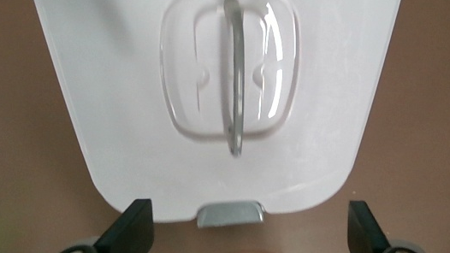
Camera distance of the white lid located at <107, 13>?
[A] 4.8 inches
[B] 2.9 inches
[C] 8.0 inches
[D] 13.3 inches
[C]

To point the jaws dead-on at the white lid located at <107, 13>, how much should they move horizontally and vertically in the tool frame?
[A] 3.6 inches to the left, 4.2 inches down
[B] 3.6 inches to the left, 4.2 inches up
[C] 3.6 inches to the right, 4.2 inches up
[D] 3.6 inches to the right, 4.2 inches down
[B]

